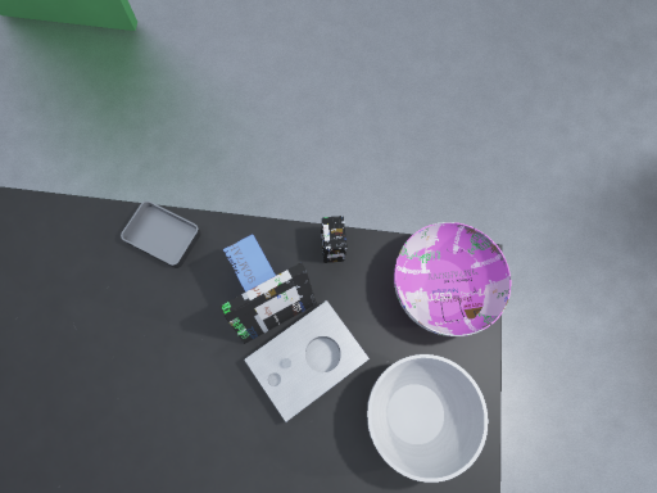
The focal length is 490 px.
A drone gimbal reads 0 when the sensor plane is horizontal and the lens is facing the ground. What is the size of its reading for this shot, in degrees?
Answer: 17
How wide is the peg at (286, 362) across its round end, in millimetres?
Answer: 12
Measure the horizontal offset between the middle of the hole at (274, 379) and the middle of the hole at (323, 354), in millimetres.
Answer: 72
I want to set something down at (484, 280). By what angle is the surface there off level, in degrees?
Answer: 52
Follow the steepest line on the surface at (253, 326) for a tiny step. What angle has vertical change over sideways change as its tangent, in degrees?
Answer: 74
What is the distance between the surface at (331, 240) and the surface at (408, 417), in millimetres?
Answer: 258
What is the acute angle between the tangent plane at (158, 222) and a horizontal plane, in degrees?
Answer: 0
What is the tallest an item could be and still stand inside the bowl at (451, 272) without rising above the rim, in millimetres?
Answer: 67
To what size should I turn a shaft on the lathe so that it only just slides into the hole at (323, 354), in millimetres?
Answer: 48
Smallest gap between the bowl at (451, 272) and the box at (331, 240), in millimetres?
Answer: 68
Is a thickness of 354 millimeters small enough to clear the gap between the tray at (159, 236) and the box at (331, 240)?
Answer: no
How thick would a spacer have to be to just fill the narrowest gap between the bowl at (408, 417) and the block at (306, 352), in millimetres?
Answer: 31
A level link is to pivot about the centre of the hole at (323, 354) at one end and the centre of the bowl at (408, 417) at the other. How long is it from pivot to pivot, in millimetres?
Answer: 147
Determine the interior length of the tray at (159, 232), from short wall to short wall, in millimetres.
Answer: 90
